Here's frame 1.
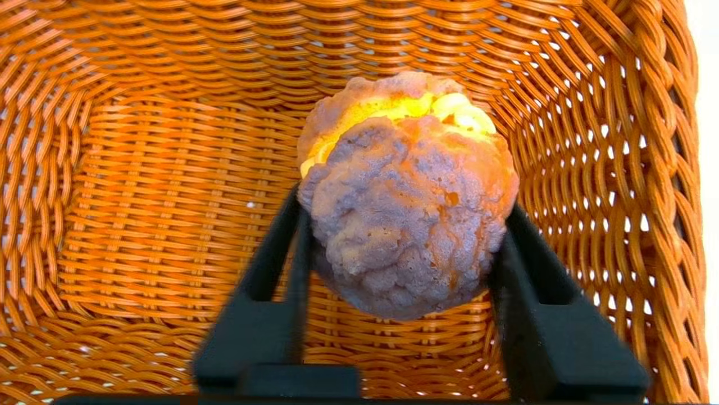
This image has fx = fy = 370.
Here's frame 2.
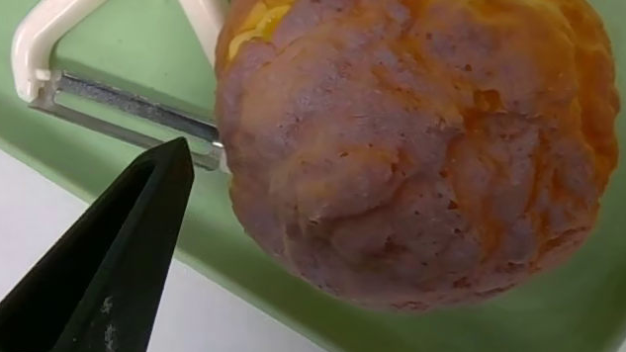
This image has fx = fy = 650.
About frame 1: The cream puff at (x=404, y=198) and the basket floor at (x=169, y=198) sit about 14.4 cm from each other.
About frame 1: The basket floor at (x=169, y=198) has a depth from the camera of 19.2 cm.
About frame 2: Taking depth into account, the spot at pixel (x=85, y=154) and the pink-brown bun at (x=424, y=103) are 11.1 cm apart.
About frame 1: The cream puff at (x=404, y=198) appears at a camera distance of 10.4 cm.
